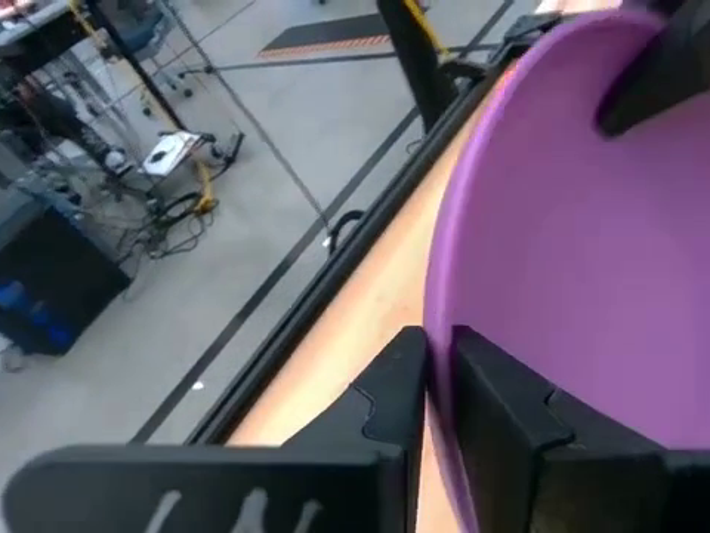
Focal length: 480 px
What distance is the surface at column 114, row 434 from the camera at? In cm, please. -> Approx. 174.7 cm
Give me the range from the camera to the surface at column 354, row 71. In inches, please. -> Approx. 125.4 in
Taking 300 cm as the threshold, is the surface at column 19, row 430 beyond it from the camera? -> No
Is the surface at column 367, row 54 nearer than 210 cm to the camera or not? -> No
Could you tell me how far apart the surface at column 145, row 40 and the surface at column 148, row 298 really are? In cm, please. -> Approx. 198.1 cm
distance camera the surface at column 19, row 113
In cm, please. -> Approx. 283.8 cm
